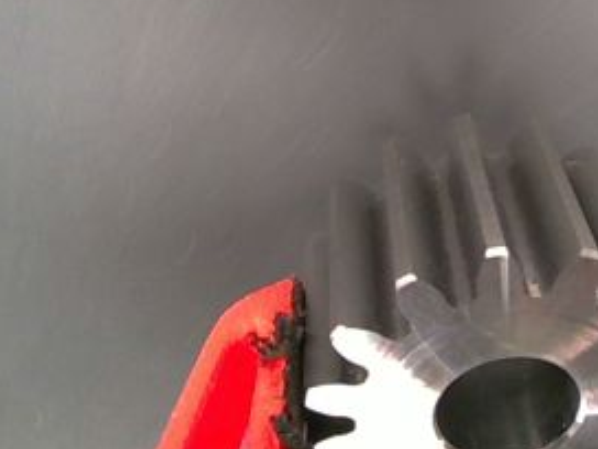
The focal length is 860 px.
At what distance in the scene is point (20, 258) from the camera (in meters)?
0.142

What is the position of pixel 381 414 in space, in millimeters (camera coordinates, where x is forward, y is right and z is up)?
(87, 8, -19)

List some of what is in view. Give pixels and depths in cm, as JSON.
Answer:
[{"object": "gear", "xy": [497, 362], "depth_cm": 9.0}]

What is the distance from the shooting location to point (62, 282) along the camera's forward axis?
0.474 ft

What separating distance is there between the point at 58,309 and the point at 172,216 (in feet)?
0.083

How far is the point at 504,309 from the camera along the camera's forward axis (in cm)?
8.0

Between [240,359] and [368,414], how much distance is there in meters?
0.014

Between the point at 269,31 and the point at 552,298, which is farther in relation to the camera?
the point at 269,31

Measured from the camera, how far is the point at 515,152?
0.097 m

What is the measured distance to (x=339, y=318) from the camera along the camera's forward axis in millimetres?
83

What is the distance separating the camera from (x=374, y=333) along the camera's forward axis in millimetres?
81

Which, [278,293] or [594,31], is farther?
[594,31]

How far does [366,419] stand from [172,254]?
0.063 meters

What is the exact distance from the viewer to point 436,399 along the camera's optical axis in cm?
8.5

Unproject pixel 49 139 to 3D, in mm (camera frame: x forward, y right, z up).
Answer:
(131, -36, 13)

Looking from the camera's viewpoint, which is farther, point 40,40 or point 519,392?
point 40,40

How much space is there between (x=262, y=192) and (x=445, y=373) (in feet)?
0.197

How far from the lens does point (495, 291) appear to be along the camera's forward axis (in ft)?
0.261
